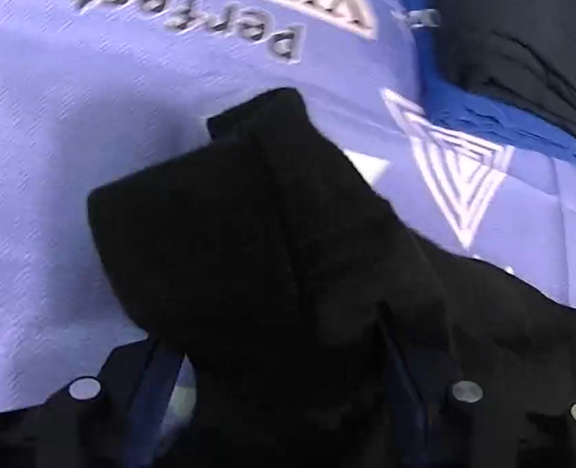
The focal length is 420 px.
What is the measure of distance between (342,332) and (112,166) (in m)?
0.094

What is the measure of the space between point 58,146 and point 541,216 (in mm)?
266

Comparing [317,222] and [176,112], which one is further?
[176,112]

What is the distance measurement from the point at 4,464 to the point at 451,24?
0.229 metres

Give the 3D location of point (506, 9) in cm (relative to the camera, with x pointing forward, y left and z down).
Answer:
(15.8, -10.5, -10.4)

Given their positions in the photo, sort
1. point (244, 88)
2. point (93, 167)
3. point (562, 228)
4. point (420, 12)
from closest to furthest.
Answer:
point (93, 167) < point (244, 88) < point (420, 12) < point (562, 228)

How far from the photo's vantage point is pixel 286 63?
0.170m

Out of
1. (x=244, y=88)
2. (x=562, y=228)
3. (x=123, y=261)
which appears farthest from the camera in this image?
(x=562, y=228)

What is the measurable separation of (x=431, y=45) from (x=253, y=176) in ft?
0.453

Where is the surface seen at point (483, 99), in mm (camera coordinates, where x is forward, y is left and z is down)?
(192, -101, -67)

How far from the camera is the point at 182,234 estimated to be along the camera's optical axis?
11.3cm

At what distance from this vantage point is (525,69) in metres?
0.178

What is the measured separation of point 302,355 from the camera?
11.5 cm

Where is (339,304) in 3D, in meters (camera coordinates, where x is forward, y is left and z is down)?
(0.114, -0.014, 0.019)

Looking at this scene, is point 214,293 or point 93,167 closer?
point 214,293

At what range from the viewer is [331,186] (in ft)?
0.392

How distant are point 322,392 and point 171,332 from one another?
0.047 m

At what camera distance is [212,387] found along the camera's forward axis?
0.388 ft

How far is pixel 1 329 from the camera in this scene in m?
0.110

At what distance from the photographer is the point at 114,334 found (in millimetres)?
127

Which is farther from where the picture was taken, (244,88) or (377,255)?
(244,88)

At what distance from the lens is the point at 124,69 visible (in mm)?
141

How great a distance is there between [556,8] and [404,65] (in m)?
0.097
